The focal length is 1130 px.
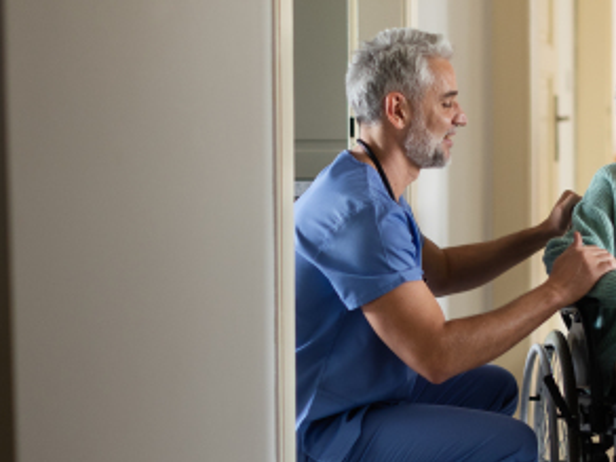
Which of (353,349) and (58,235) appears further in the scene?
(353,349)

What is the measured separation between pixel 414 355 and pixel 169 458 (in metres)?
0.78

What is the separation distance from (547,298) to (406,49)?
61 centimetres

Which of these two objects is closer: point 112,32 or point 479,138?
point 112,32

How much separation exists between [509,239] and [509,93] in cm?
101

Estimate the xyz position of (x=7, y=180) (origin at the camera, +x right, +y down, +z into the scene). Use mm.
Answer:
(-283, -48, 1110)

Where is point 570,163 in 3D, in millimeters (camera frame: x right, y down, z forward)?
(1031, -267, 4382)

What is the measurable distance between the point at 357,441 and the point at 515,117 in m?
1.59

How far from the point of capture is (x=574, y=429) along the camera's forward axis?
215 cm

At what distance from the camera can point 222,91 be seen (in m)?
1.57

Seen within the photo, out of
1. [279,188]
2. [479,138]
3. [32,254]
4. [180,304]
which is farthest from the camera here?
[479,138]

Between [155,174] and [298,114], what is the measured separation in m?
2.42

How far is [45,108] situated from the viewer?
117cm

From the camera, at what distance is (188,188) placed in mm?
1479

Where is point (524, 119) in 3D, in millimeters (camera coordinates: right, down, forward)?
(678, -352, 3515)

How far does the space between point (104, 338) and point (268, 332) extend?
0.47 meters

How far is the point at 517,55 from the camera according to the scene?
3501 millimetres

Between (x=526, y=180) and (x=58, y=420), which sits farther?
(x=526, y=180)

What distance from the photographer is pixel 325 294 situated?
229cm

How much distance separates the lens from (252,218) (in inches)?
65.3

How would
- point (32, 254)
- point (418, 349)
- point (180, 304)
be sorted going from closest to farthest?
point (32, 254)
point (180, 304)
point (418, 349)

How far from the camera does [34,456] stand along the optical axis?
1157 millimetres

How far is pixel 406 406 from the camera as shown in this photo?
91.3 inches
